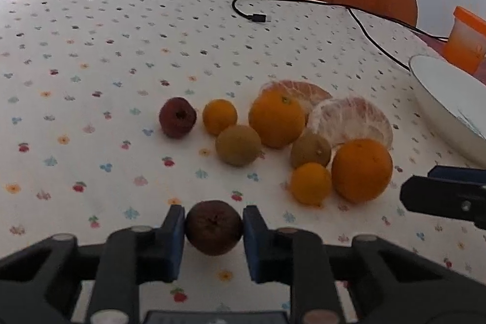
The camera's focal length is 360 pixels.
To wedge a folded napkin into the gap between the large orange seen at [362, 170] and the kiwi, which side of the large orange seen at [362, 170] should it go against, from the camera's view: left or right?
Left.
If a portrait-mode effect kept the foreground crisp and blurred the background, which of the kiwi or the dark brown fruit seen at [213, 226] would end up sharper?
The dark brown fruit.
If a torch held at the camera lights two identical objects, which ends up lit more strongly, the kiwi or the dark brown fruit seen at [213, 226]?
The dark brown fruit.
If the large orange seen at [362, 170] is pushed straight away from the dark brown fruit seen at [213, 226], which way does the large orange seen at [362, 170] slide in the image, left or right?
Right.
